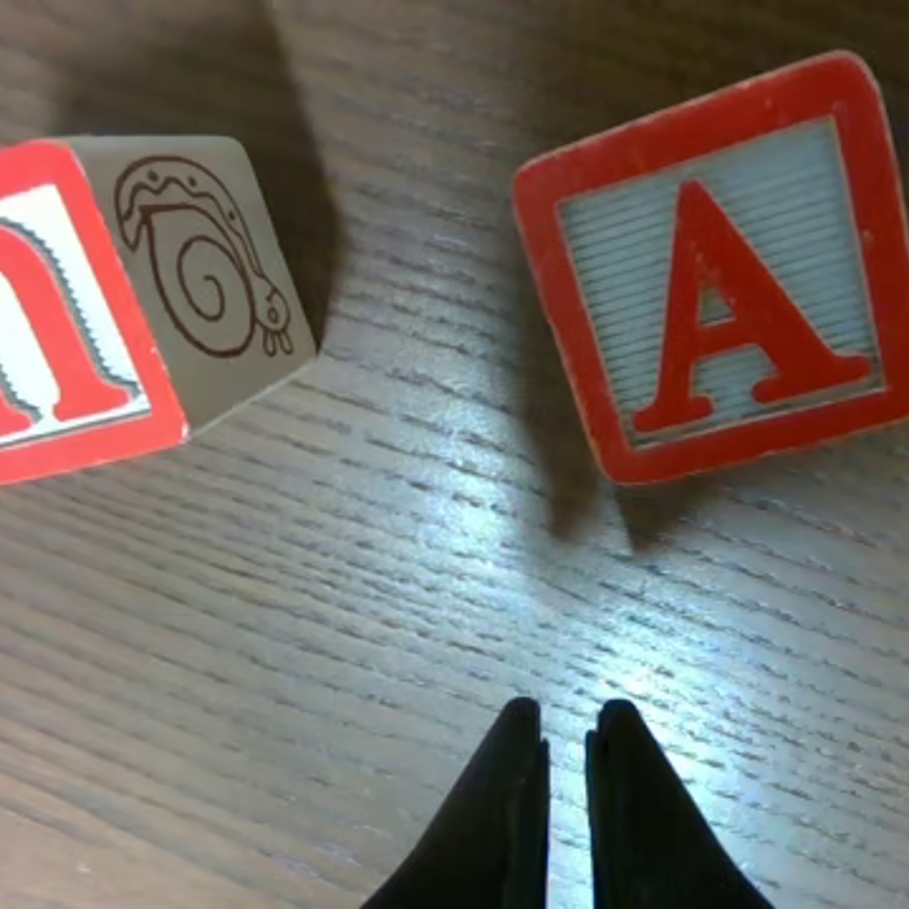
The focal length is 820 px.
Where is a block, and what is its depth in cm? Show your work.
Position in the image: (715, 225)
Edge pixels: (554, 328), (905, 225)
Size in pixels = sqrt((905 - 554)^2 + (328 - 225)^2) = 366 px
True size ≈ 2.9 cm
Distance = focal length * true size / size in pixels = 820 * 2.9 / 366 = 6.5 cm
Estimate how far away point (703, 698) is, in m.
0.120
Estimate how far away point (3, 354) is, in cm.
8.2
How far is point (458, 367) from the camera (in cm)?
10.7
